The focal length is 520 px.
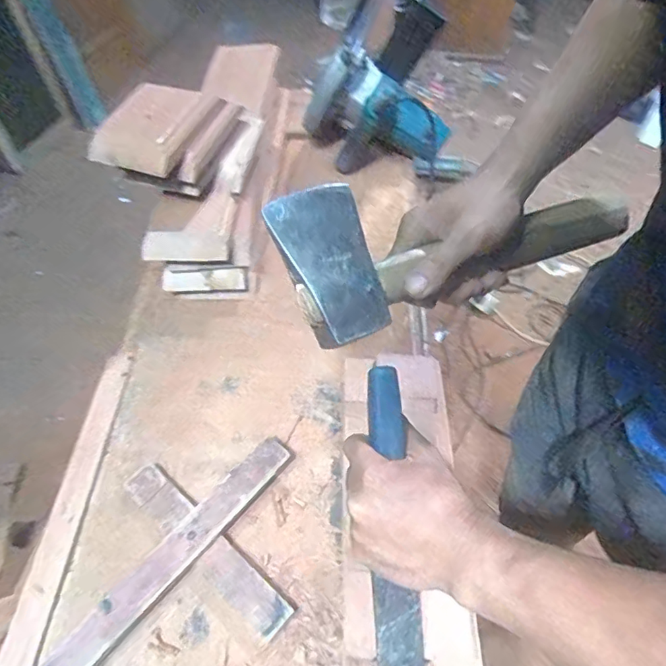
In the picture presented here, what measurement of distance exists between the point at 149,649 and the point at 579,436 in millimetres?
447

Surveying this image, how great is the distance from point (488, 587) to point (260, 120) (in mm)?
664

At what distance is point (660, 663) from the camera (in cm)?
24.3

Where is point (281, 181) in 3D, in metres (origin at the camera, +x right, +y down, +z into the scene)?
(-0.084, -0.250, 0.851)

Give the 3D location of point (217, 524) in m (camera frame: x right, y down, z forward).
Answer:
(-0.113, 0.187, 0.504)

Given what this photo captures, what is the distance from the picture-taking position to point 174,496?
20.85 inches

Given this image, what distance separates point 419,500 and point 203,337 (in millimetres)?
414

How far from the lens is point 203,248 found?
0.651 meters

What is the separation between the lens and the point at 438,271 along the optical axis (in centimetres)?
37.5

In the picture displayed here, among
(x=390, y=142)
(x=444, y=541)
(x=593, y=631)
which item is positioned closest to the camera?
(x=593, y=631)

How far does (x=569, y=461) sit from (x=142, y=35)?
80.9 cm

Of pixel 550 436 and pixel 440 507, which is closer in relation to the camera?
pixel 440 507

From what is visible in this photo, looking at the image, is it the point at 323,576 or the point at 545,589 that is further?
the point at 323,576

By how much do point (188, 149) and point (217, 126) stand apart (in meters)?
0.062

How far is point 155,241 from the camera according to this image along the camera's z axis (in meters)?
0.641

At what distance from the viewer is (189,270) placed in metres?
0.674

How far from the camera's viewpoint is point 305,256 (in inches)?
13.93

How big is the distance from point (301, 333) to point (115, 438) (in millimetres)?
255

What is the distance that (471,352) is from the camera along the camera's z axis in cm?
144.5

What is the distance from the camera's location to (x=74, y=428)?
1.583 metres

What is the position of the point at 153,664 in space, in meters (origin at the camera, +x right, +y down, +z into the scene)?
(-0.161, 0.297, 0.461)

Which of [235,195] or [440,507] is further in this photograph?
[235,195]

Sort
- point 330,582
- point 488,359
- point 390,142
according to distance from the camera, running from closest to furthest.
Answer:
point 330,582, point 390,142, point 488,359
